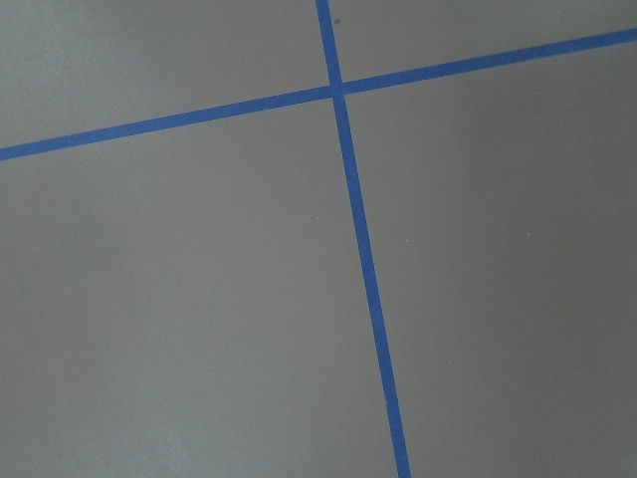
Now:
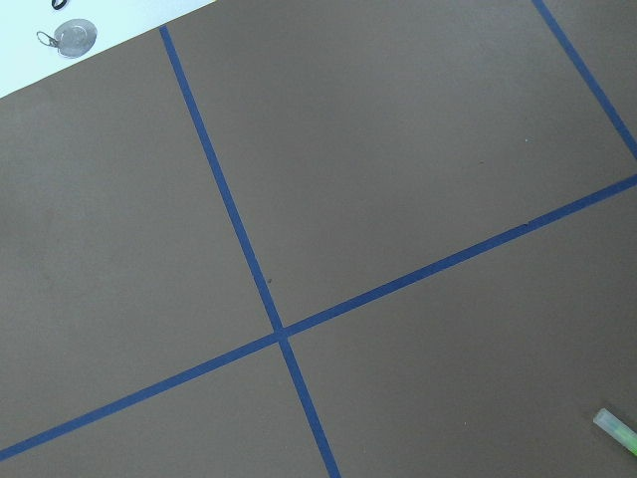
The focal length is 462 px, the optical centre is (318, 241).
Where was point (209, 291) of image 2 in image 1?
[259, 17]
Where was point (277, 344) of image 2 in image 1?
[330, 99]
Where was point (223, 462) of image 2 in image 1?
[241, 218]
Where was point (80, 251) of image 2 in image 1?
out of view
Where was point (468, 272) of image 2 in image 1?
[581, 65]
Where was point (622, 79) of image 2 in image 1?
out of view
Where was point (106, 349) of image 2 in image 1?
[120, 61]
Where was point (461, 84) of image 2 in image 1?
out of view
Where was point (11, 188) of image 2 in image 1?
out of view
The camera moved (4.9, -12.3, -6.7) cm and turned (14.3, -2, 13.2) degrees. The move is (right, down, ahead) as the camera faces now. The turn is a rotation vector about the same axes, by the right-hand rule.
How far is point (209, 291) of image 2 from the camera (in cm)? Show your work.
Same point in image 1: (259, 17)
Lens distortion: small
Corrected for the turn = (259, 17) rotated by (-14.3, 2, -13.2) degrees = (246, 162)
Shift in y = 162 - 291 = -129 px
Pixels from centre = 162 - 241 = -79 px
Depth = (focal length × move down - pixels from centre × move ahead) / shift = (462 × (-12.3) - (-79) × (-6.7)) / (-129) = (-5682.6 - 529.3) / (-129) = -6211.9 / (-129) = 48.2 cm
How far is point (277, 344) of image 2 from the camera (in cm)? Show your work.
Same point in image 1: (330, 99)
Lens distortion: small
Corrected for the turn = (330, 99) rotated by (-14.3, 2, -13.2) degrees = (327, 217)
Shift in y = 217 - 344 = -127 px
Pixels from centre = 217 - 241 = -24 px
Depth = (focal length × move down - pixels from centre × move ahead) / shift = (462 × (-12.3) - (-24) × (-6.7)) / (-127) = (-5682.6 - 160.8) / (-127) = -5843.4 / (-127) = 46.0 cm
